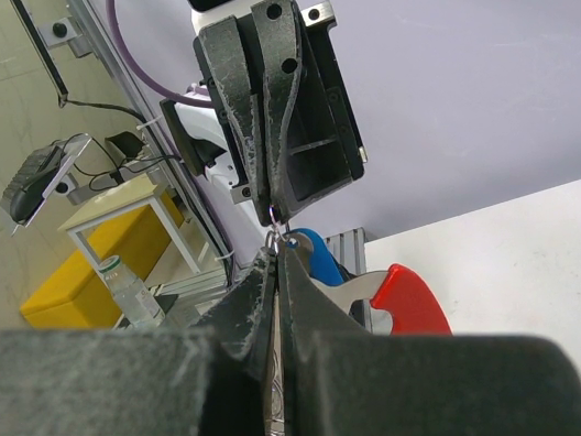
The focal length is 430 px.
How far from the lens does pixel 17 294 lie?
251.2 cm

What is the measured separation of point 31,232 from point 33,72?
3.737 feet

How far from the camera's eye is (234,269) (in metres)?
0.94

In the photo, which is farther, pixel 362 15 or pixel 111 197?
pixel 111 197

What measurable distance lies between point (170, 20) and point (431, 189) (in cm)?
57.2

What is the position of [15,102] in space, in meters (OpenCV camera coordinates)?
(-1.802, -0.754, 2.728)

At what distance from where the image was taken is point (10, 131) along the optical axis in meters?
2.65

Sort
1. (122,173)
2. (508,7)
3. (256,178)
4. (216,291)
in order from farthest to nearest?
(216,291) → (122,173) → (508,7) → (256,178)

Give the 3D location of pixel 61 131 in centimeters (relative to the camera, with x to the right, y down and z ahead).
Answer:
(-165.6, -62.3, 302.1)

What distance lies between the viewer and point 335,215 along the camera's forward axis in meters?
0.88

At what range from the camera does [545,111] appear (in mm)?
736

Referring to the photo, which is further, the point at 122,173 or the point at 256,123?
the point at 122,173

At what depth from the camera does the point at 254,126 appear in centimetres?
18.5

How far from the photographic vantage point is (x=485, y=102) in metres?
0.74

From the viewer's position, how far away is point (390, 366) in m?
0.03

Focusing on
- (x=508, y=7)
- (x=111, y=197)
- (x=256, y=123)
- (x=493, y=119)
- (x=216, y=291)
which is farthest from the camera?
(x=111, y=197)

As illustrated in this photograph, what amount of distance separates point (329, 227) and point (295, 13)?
27.68 inches

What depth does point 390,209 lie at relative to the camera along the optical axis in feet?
2.82

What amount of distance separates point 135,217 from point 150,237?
17.8cm

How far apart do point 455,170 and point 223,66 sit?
686mm

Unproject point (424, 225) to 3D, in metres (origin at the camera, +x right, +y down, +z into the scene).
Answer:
(0.269, 0.014, 0.867)

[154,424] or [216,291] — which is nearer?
[154,424]

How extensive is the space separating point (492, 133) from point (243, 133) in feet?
2.31
